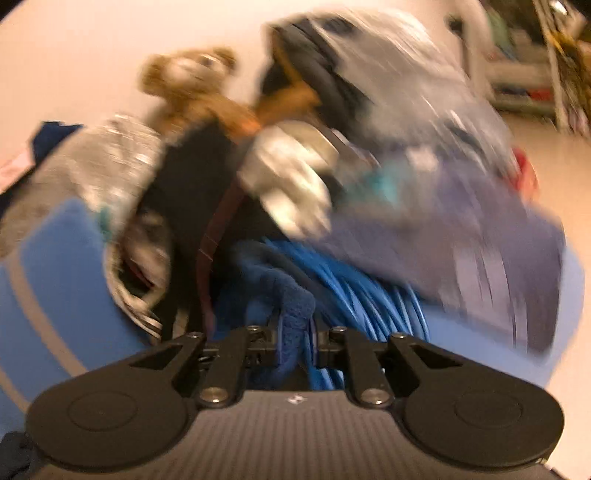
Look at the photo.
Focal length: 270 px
how far between the spot at 186,85 and the spot at 455,134
(A) 0.27 meters
(B) 0.58 meters
Answer: B
Estimate the distance from the camera to the spot at 330,171.
(A) 0.45 meters
(B) 1.15 meters
(C) 0.72 meters
(D) 0.28 meters
Answer: D
Which object lies further away from the lens, the spot at 307,129 or the spot at 141,295?
(A) the spot at 307,129
(B) the spot at 141,295
Answer: B
Quick one: depth of the spot at 186,85?
(A) 0.94 meters
(B) 0.30 meters
(C) 0.53 meters
(D) 0.17 meters
Answer: C
